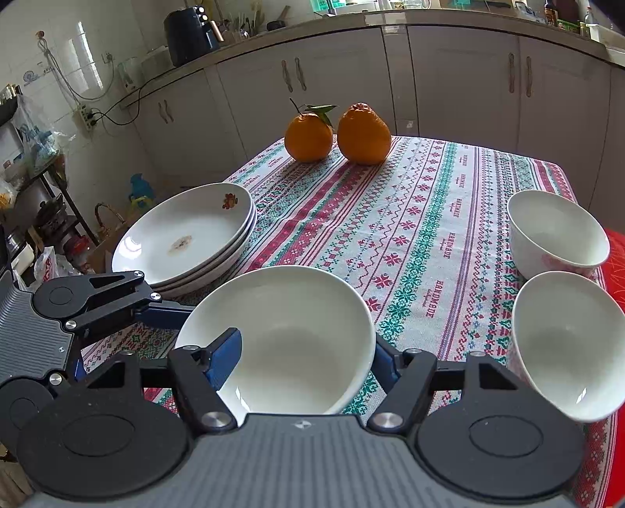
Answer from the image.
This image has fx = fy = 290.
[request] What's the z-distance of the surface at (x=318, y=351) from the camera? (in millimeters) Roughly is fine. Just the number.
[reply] 157
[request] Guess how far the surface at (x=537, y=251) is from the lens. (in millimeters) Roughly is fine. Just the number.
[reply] 164
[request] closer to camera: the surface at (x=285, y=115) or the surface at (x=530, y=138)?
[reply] surface at (x=530, y=138)
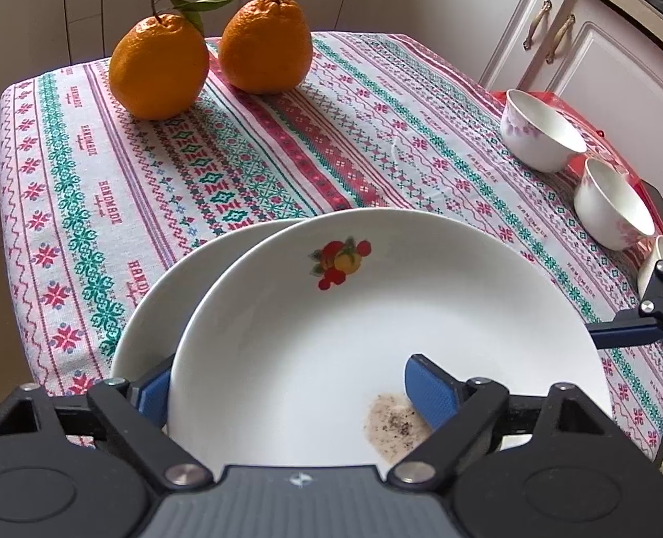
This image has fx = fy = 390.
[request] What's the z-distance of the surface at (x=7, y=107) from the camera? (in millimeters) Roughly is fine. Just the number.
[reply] 231
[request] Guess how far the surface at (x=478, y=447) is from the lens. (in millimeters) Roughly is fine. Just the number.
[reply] 76
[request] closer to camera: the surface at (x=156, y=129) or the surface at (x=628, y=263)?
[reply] surface at (x=156, y=129)
